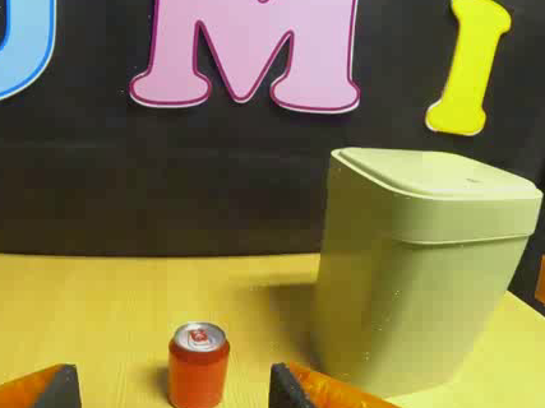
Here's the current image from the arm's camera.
How far off is the surface at [463, 15] from whoever took this picture?
=> In this image, the depth of the surface at [463, 15] is roughly 60.1 cm.
How far does the camera sit from the upright pop can located at [198, 367]?
=> Measured from the camera, the upright pop can located at [198, 367] is 35.9 cm away.
how far away is the surface at [416, 73] from the camera in this shot
=> In camera coordinates, the surface at [416, 73] has a depth of 63.2 cm.
